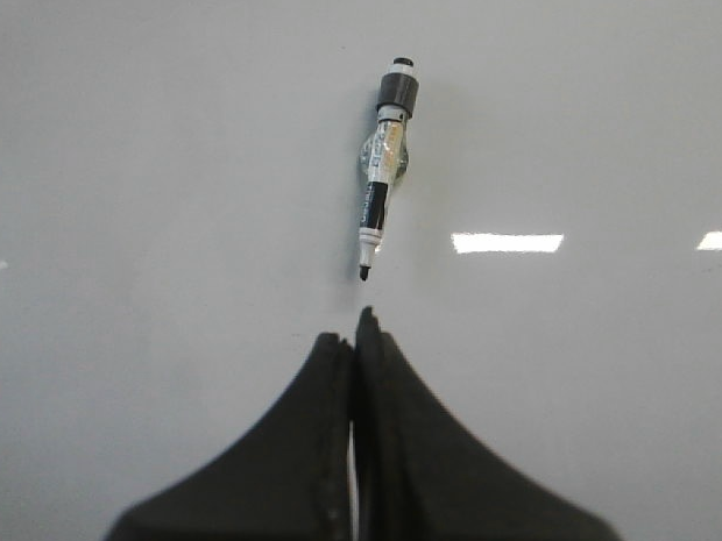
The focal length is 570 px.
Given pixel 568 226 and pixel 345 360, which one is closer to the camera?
pixel 345 360

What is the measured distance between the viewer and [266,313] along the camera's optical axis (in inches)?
13.99

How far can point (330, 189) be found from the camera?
36.1 cm

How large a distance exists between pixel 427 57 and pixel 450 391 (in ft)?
0.704

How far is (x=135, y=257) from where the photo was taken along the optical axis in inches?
13.96

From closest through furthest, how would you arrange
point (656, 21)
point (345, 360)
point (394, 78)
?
1. point (345, 360)
2. point (394, 78)
3. point (656, 21)

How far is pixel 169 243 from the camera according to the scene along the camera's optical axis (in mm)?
356

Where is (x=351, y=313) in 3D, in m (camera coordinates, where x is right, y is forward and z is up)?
(-0.006, 0.357, -0.027)

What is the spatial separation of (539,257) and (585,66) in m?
0.130

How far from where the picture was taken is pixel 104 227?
0.355m

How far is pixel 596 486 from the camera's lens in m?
0.357

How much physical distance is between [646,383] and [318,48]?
0.296m

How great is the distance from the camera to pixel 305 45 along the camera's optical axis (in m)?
0.367

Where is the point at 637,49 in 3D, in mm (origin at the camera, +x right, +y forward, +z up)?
(182, 374, 146)

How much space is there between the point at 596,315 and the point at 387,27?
22.9 cm

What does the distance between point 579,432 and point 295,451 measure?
0.324m

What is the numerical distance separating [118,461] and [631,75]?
40.4 centimetres

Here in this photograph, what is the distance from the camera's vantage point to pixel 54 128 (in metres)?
0.357

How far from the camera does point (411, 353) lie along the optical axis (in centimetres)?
35.8

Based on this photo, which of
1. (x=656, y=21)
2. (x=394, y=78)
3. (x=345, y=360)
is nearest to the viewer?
(x=345, y=360)

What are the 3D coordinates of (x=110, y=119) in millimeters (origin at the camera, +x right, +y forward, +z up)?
(-159, 359, 96)
